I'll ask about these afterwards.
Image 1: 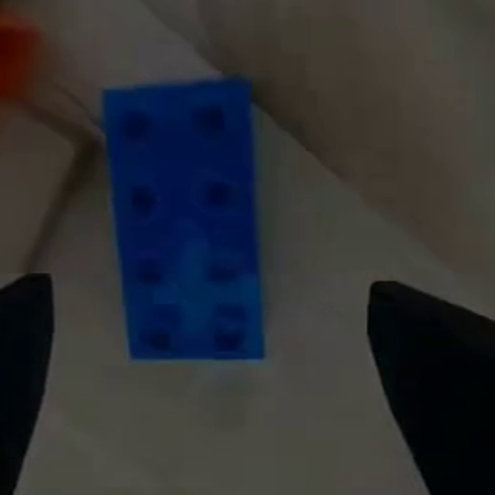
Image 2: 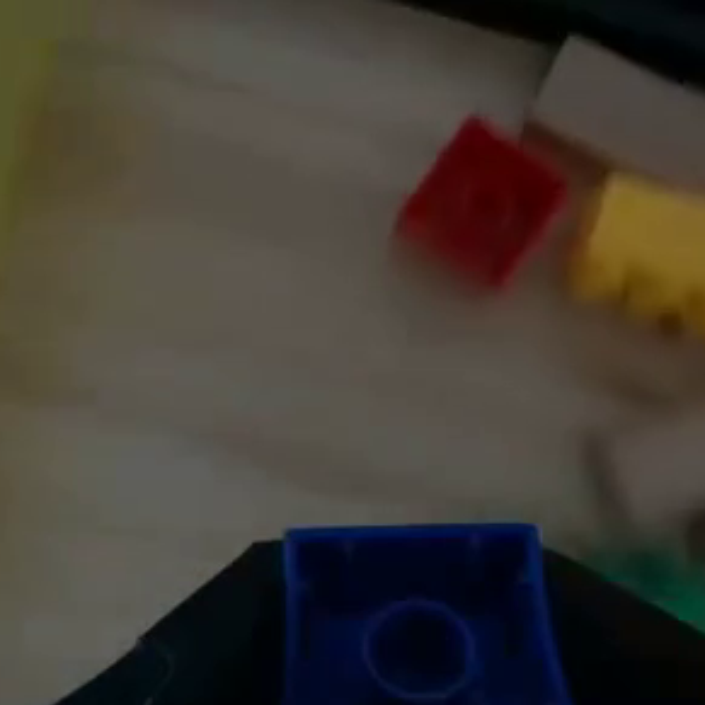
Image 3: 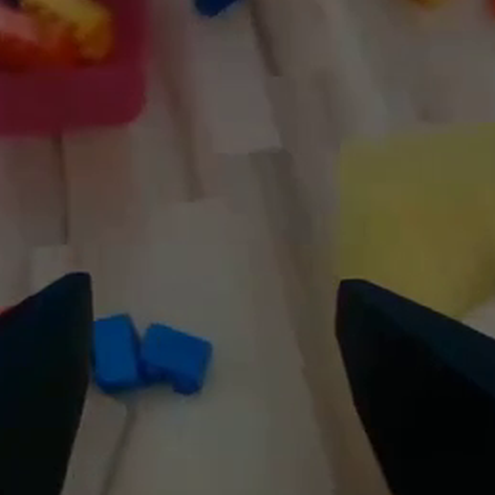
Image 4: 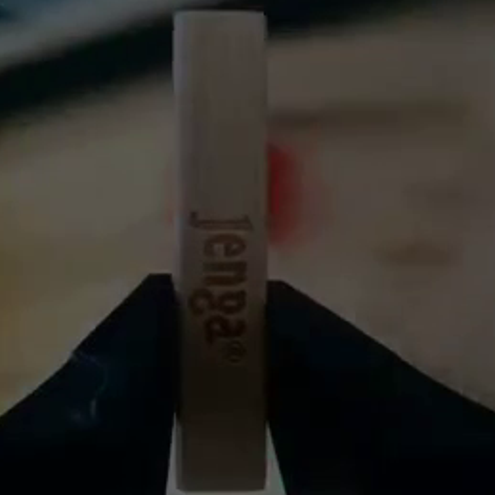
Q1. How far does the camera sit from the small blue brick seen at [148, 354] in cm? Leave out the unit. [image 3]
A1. 29.7

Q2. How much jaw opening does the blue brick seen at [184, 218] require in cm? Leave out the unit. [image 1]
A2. 3.3

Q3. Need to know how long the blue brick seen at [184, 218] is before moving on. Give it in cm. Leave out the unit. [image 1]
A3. 6.5

